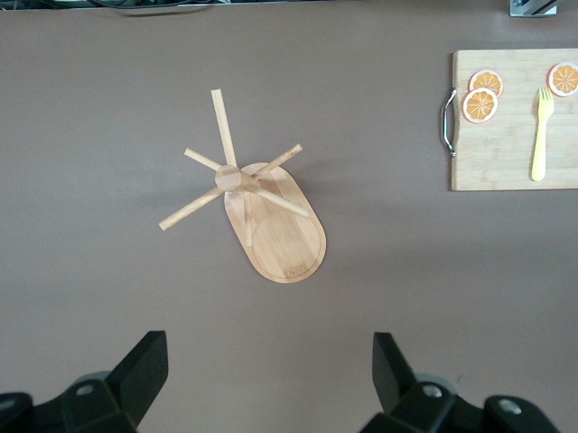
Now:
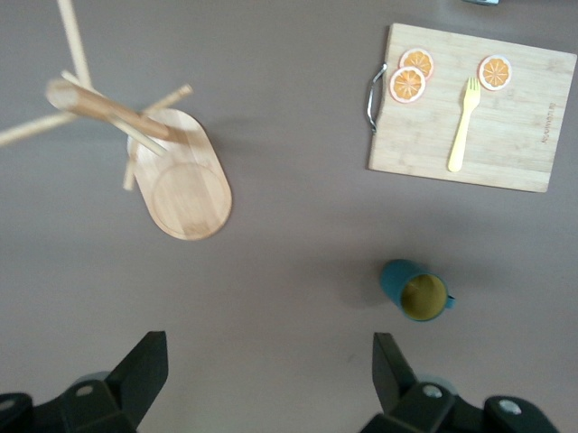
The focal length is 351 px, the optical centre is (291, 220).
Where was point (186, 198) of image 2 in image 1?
[283, 244]
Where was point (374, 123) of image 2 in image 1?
[451, 146]
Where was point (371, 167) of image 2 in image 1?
[455, 188]
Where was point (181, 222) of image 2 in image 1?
[282, 267]
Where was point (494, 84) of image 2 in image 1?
[566, 90]
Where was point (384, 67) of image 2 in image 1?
[454, 92]
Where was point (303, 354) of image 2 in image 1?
hidden
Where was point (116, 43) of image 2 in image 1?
[204, 111]
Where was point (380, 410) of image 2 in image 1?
on the gripper
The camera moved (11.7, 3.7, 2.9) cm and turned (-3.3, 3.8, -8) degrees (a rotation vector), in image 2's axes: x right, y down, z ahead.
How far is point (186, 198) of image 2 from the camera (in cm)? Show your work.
Match in image 1: (283, 244)
Lens distortion: small
With the camera's turn undone = (283, 244) rotated by (3.3, -3.8, 8) degrees = (258, 221)
Shift in x = 258 - 186 = 72 px
Pixels from centre = 258 - 291 = -33 px
Depth = (focal length * move right - pixels from centre * move ahead) / shift = (351 * 11.7 - (-33) * 2.9) / 72 = (4106.7 - (-95.7)) / 72 = 4202.4 / 72 = 58.4 cm
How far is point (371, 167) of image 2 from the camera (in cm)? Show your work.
Match in image 1: (455, 188)
Lens distortion: small
With the camera's turn undone = (455, 188) rotated by (3.3, -3.8, 8) degrees = (432, 190)
Shift in x = 432 - 371 = 61 px
Pixels from centre = 432 - 291 = 141 px
Depth = (focal length * move right - pixels from centre * move ahead) / shift = (351 * 11.7 - 141 * 2.9) / 61 = (4106.7 - 408.9) / 61 = 3697.8 / 61 = 60.6 cm
